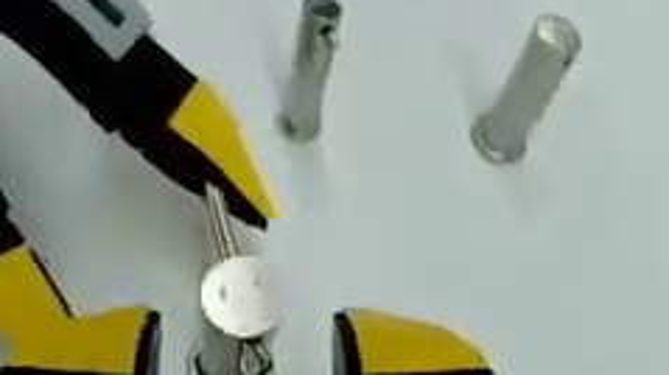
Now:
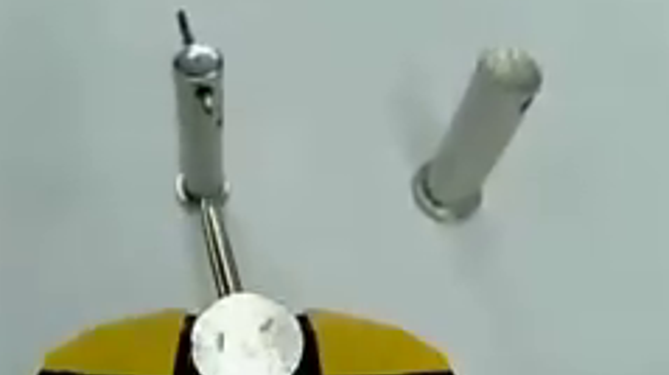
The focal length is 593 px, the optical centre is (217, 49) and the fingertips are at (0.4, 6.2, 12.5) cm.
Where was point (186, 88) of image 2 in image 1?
[312, 27]
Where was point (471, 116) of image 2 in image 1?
[523, 76]
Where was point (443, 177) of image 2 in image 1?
[497, 127]
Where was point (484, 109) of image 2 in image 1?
[533, 71]
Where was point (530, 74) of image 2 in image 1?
[574, 43]
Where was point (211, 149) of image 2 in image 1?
[317, 86]
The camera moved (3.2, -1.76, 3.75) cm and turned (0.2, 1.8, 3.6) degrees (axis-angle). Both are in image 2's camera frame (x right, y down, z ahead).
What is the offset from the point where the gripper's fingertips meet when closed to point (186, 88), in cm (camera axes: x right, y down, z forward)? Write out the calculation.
In image 1: (312, 27)
Lens distortion: small
With the camera's turn undone = (312, 27) rotated by (-0.2, -1.8, -3.6) degrees = (291, 24)
Shift in x = 291 - 186 = 105 px
Pixels from centre = 291 - 217 = 74 px
Depth = (focal length · move right - pixels from centre · move ahead) / shift = (593 · 3.2 - 74 · 3.75) / 105 = (1897.6 - 277.5) / 105 = 1620.1 / 105 = 15.4 cm
Right of the camera = (x - centre x) · depth / focal length = (186 - 217) · 15.4 / 593 = -0.8 cm
Down from the camera = (y - centre y) · depth / focal length = (88 - 49) · 15.4 / 593 = 1.0 cm
From the fingertips = (right, down, depth) - fingertips = (-0.8, 1.0, 15.4) - (0.4, 6.2, 12.5) = (-1.2, -5.2, 2.9) cm
Would closing now pinch that exact spot? no
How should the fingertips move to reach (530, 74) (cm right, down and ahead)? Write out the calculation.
In image 1: (574, 43)
Lens distortion: too large to triangulate
Depth by eye ≈ 14.7 cm
Right of the camera ≈ 8.6 cm
Down from the camera ≈ 0.7 cm
From the fingertips = (right, down, depth) - fingertips = (8.6, 0.7, 14.7) - (0.4, 6.2, 12.5) = (8.2, -5.5, 2.2) cm
Would closing now pinch that exact spot? no
